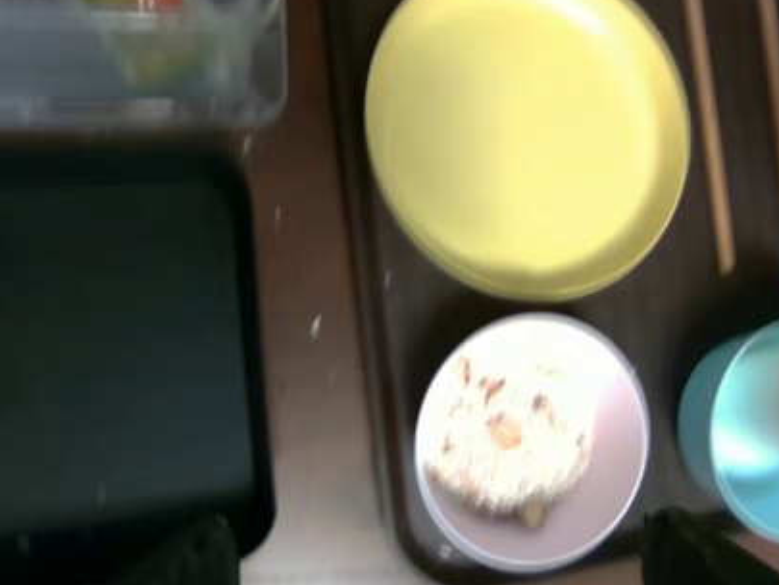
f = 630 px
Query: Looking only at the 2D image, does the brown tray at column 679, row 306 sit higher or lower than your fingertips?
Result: Higher.
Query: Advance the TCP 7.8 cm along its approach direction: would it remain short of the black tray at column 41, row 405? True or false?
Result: True.
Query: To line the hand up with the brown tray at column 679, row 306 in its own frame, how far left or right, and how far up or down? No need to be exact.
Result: Right by 15 cm, then down by 8 cm.
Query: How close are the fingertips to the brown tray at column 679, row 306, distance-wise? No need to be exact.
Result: Around 32 cm.
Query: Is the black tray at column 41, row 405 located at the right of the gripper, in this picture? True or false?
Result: False.
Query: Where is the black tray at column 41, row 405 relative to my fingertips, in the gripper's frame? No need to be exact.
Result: Left by 18 cm, then down by 9 cm, then forward by 17 cm.
